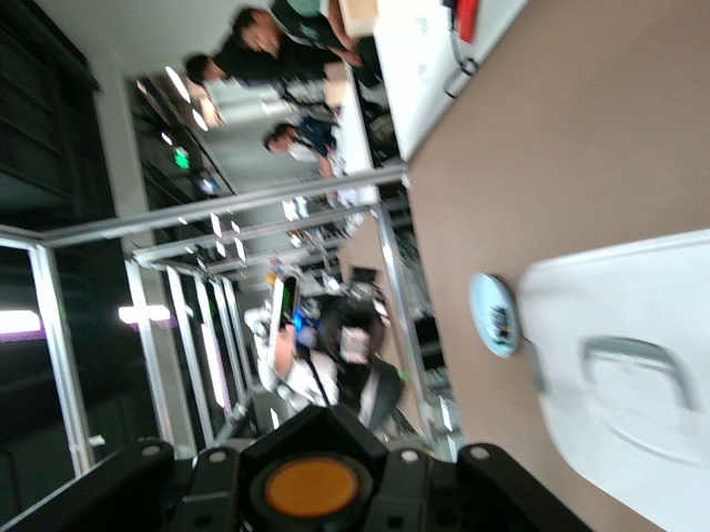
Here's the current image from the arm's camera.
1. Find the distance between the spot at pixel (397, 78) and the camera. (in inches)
It's roughly 51.9 in from the lens.
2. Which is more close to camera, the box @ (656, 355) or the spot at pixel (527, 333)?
The box @ (656, 355).
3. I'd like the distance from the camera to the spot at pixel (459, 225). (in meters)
That's 1.073 m.
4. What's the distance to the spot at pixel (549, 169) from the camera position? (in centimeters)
About 66.1 cm.
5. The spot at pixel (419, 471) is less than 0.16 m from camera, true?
yes
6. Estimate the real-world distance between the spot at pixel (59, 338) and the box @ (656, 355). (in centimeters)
Straight line: 148.9 cm.
